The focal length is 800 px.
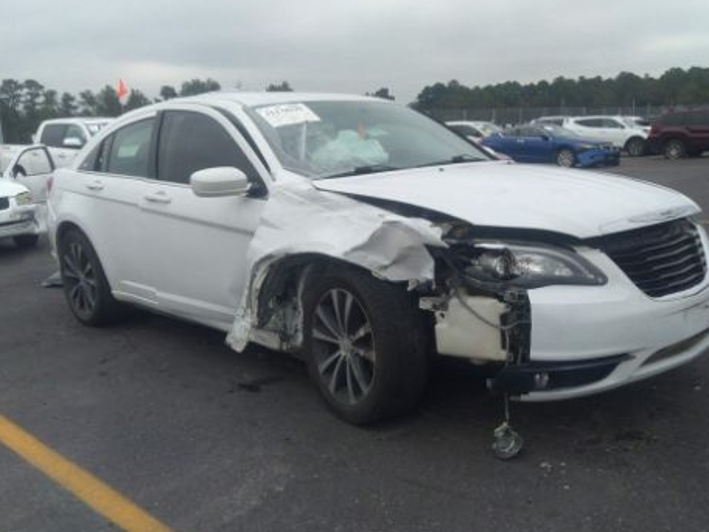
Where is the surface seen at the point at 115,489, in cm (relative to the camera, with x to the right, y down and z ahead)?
(-107, 100, 357)

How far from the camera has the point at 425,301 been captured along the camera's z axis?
3.58 meters

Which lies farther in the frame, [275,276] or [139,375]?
[139,375]

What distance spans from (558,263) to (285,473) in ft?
5.08

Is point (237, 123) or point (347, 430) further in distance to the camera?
point (237, 123)

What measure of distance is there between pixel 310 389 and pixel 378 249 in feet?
4.43

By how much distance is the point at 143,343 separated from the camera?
19.1ft

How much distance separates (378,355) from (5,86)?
1557 inches

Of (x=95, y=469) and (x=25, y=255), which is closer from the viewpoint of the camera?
(x=95, y=469)

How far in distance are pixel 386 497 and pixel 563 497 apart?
735mm

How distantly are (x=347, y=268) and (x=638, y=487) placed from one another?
1.62 m

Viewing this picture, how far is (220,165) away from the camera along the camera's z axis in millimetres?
4791

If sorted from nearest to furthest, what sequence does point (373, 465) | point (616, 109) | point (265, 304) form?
1. point (373, 465)
2. point (265, 304)
3. point (616, 109)

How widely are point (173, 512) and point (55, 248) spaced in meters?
3.82

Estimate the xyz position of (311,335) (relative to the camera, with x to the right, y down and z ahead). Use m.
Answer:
(-0.22, 0.36, 4.12)

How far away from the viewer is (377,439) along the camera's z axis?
3.86m

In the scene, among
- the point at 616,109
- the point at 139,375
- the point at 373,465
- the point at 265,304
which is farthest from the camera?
the point at 616,109

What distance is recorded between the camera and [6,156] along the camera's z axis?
18663 millimetres

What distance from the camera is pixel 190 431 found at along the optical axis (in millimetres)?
4161

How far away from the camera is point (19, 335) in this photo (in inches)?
249

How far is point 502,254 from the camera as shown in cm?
346

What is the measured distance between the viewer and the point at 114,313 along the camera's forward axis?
613 cm

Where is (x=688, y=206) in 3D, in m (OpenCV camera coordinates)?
(1.70, -0.31, 4.04)
